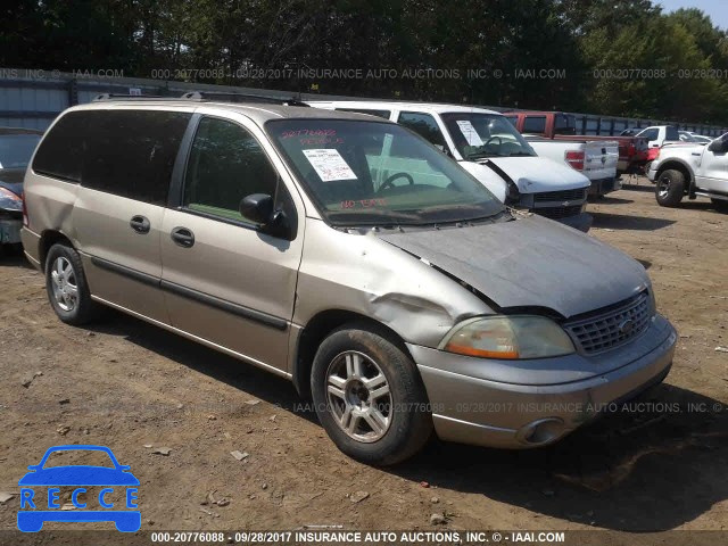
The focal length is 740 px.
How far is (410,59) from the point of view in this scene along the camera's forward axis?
35.8 metres

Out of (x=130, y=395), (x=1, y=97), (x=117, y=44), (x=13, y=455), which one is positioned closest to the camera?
(x=13, y=455)

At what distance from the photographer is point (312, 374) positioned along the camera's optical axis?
13.0 feet

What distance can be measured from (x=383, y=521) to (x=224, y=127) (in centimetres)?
253

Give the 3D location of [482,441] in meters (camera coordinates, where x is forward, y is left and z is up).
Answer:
(3.47, -0.56, -0.79)

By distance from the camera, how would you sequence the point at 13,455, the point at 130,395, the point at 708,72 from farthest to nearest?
the point at 708,72
the point at 130,395
the point at 13,455

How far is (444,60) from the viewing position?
40.9 m

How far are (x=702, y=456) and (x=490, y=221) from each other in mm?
1756

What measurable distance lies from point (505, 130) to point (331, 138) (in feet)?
20.4

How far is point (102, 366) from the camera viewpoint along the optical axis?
16.6 ft

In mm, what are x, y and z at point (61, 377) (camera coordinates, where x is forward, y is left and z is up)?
(4871, 1987, -685)

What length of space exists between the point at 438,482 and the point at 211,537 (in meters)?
1.15

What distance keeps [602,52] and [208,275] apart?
61.1 meters

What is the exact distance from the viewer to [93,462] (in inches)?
149

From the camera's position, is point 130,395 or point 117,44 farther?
point 117,44

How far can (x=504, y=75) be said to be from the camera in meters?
44.2

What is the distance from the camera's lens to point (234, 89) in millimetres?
17625

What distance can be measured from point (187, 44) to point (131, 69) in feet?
21.9

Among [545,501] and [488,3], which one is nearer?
[545,501]

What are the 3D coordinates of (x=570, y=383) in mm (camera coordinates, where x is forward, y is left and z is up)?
(3371, -940, -505)

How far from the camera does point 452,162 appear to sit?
16.9ft

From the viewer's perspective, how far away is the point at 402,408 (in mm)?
3543

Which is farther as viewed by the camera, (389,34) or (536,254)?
(389,34)
